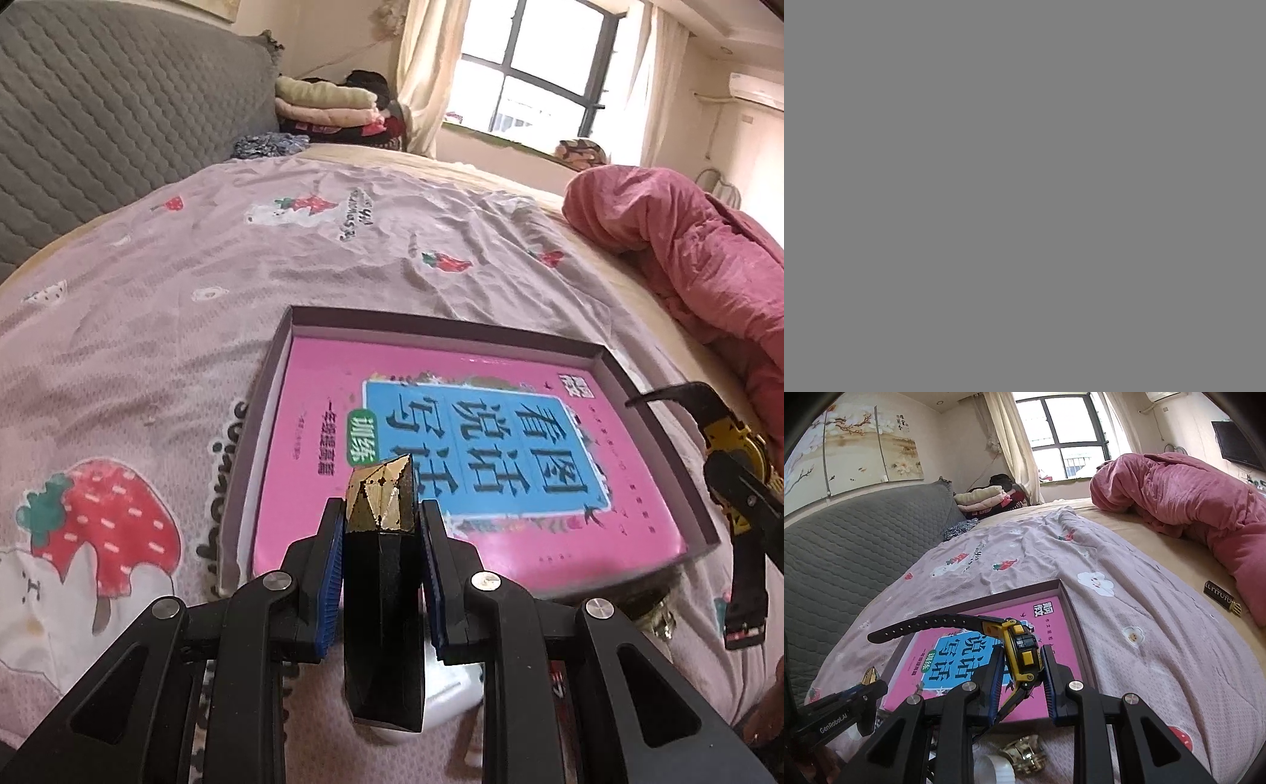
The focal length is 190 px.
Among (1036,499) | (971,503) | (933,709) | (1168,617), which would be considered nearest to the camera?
(933,709)

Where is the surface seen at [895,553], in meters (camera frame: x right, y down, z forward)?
(-0.710, -0.272, 0.827)

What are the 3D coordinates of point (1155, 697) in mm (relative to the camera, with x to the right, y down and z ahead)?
(136, 97, 136)

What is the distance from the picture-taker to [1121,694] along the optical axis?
0.15 meters

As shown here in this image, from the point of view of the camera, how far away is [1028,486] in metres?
2.16

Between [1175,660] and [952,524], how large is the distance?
67.84 inches

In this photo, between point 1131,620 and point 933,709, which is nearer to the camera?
point 933,709

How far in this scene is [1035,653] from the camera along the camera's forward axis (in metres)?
0.10

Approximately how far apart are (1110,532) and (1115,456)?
10.555ft

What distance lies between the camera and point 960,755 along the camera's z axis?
0.127ft

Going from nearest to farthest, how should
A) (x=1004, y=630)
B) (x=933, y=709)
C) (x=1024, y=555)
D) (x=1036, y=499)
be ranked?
1. (x=933, y=709)
2. (x=1004, y=630)
3. (x=1024, y=555)
4. (x=1036, y=499)

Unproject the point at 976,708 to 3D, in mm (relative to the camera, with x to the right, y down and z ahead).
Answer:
(-19, 42, 64)

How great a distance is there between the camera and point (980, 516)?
1.74 m

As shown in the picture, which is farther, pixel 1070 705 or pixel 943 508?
pixel 943 508

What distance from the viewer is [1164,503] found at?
379 mm

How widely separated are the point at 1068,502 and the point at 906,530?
125.0cm

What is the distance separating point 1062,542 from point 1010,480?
2296mm

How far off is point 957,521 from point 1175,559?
1.71 metres

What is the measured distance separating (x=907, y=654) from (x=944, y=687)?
0.13m

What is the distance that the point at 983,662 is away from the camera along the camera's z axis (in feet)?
0.78

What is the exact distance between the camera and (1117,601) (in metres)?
0.28

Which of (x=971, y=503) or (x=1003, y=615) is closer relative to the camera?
(x=1003, y=615)

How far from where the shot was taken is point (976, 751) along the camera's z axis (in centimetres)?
14.2
